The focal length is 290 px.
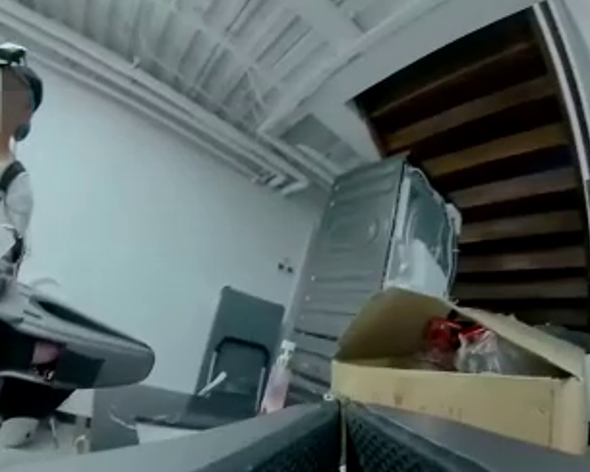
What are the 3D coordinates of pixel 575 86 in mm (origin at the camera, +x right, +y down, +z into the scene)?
(1489, -883, 1076)

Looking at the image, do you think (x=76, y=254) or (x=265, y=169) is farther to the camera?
(x=265, y=169)

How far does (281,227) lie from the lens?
9.964 ft

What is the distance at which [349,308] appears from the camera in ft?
3.538

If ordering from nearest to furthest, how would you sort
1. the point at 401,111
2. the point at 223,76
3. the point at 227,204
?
the point at 401,111 → the point at 223,76 → the point at 227,204

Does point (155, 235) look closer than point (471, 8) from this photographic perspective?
No

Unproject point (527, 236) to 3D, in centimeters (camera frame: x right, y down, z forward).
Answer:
(149.8, -1.8, 153.7)

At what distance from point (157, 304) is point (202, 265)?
1.595ft

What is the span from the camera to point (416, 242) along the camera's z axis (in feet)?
3.675

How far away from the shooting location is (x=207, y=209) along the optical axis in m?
2.602

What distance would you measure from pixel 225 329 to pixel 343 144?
1861mm

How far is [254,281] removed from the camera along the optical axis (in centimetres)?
275.1

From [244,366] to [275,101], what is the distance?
2.240m

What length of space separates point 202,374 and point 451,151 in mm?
2533

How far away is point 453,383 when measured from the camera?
39.8 cm

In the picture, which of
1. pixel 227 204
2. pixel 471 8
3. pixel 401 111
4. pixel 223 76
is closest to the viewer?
pixel 471 8

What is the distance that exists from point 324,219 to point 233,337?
1.539 metres

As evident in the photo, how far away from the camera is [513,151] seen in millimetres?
1381

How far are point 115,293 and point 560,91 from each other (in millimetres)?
3084

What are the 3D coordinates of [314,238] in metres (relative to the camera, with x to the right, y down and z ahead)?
(0.212, 0.030, 3.257)

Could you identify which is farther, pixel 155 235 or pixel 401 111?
pixel 155 235

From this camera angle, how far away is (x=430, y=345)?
84.5 cm

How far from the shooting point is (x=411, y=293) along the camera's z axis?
708 millimetres
